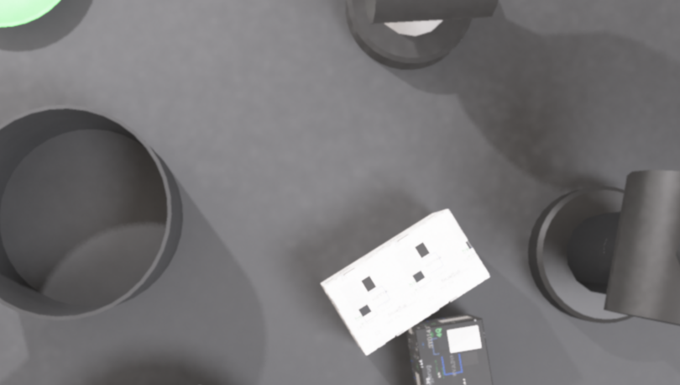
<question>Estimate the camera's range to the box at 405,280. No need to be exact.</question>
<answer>About 0.68 m</answer>
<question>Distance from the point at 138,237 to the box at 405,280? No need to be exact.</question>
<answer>About 0.24 m</answer>
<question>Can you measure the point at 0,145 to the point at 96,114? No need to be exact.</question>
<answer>About 0.09 m</answer>
